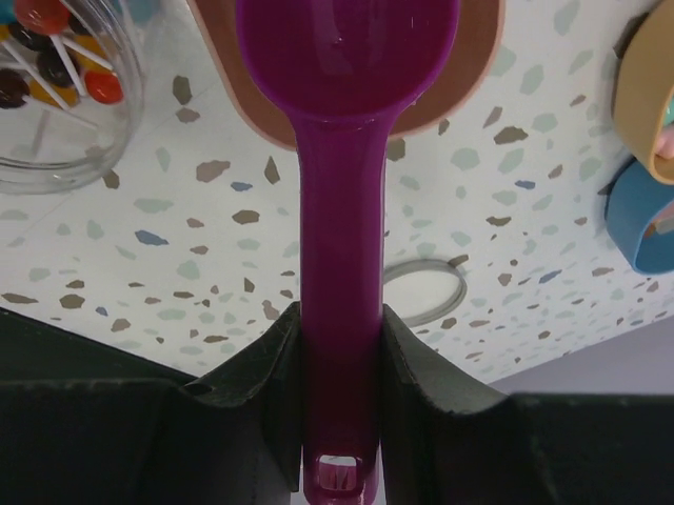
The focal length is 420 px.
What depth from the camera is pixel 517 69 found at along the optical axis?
0.678 ft

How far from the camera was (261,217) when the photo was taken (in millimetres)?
255

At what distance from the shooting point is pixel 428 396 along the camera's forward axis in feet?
0.22

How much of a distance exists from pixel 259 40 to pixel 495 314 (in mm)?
375

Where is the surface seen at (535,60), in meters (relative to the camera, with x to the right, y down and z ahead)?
(0.095, -0.099, 0.204)

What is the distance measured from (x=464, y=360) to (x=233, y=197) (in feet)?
1.14

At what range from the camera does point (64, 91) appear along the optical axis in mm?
162

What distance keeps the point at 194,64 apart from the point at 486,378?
19.58 inches

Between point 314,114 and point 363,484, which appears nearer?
point 314,114

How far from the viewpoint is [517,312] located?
1.342 ft

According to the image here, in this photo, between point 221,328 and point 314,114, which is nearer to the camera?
point 314,114

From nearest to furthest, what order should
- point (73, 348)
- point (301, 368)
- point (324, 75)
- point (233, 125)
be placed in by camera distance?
point (324, 75) → point (301, 368) → point (233, 125) → point (73, 348)

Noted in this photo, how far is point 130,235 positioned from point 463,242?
0.23 m

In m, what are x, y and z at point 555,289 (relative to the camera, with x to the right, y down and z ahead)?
(0.197, 0.029, 0.385)

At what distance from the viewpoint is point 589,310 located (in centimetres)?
43.4

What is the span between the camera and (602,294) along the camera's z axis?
0.41 metres

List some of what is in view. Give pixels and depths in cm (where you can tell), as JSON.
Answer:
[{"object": "tray", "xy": [480, 74]}, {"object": "clear round lid", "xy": [424, 291]}, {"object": "clear jar", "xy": [54, 104]}, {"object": "purple scoop", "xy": [343, 42], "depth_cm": 8.2}]

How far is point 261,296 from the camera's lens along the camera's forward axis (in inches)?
12.51
